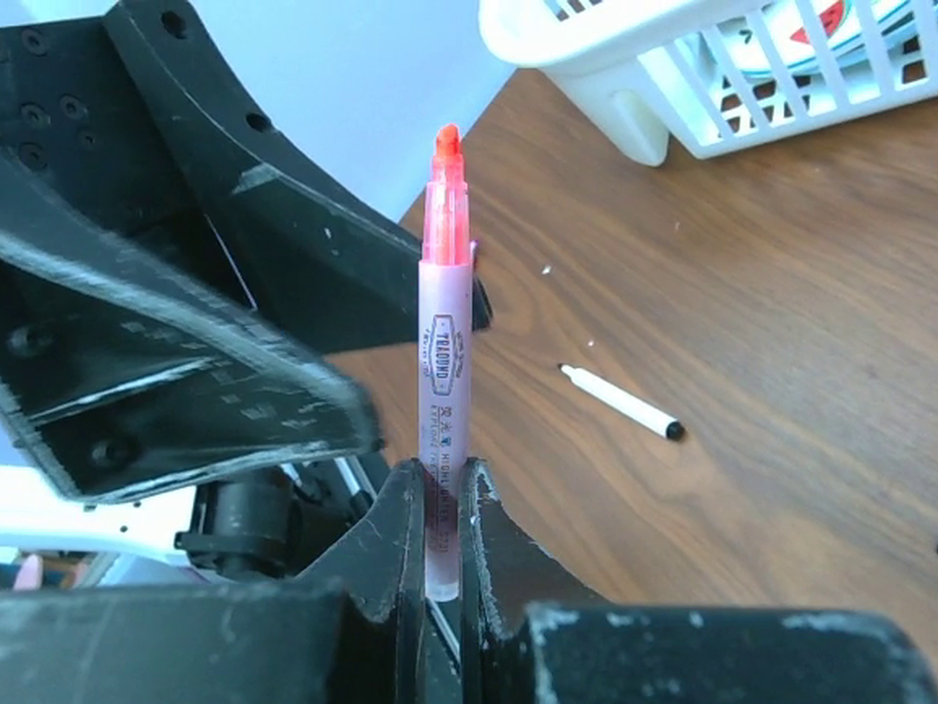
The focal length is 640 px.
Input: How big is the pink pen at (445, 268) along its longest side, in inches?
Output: Approximately 3.9 in
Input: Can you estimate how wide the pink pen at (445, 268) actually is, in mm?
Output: Approximately 10 mm
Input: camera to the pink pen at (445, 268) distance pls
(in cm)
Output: Approximately 12.6 cm
